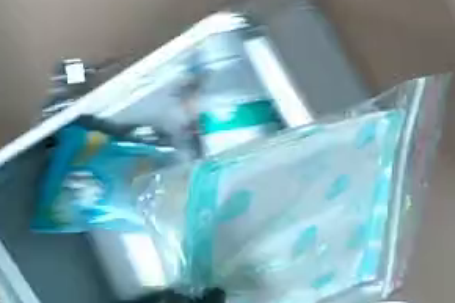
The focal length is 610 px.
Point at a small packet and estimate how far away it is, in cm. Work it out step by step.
Pixel: (85, 193)
Edges: (94, 228), (117, 139)
Apparent span = √((117 − 94)² + (228 − 139)²) = 92 px
True span ≈ 6.6 cm
Depth = focal length × true span ÷ apparent span = 610 × 6.6 ÷ 92 = 43.8 cm
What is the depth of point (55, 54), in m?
0.469
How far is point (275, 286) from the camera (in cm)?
15.7
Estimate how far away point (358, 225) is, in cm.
16.3
